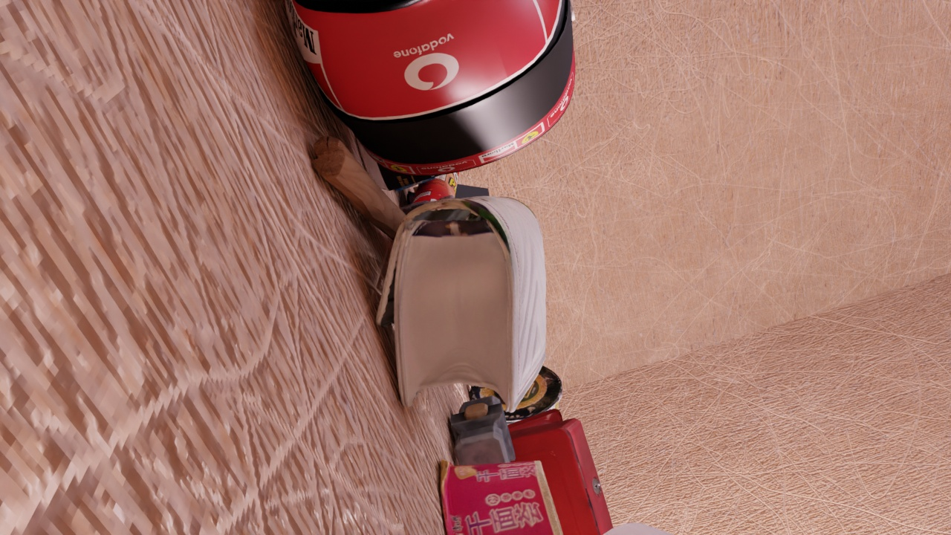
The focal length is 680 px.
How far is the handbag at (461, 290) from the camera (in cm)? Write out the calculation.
Edges: (508, 197), (508, 412)
True span ≈ 16.1 cm
Apparent span = 412 - 197 = 215 px
Depth = focal length × true span / apparent span = 680 × 16.1 / 215 = 50.9 cm
